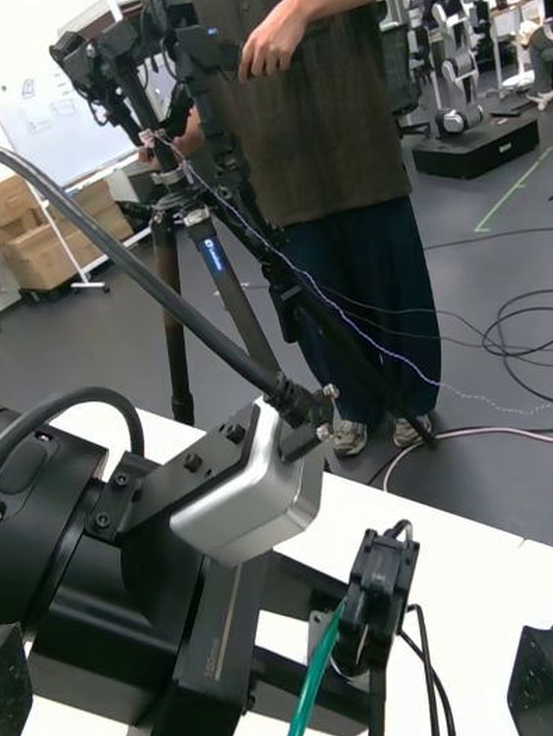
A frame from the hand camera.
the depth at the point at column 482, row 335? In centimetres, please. The distance from the camera to the point at column 482, row 335 is 213.2 centimetres.
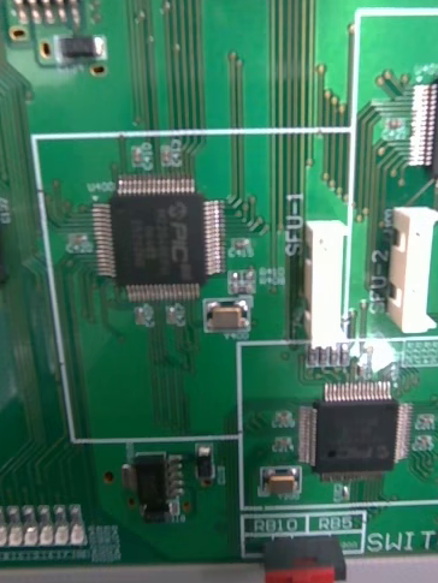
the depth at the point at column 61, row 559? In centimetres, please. The distance from the camera to the point at column 61, row 559 is 6.6 centimetres.
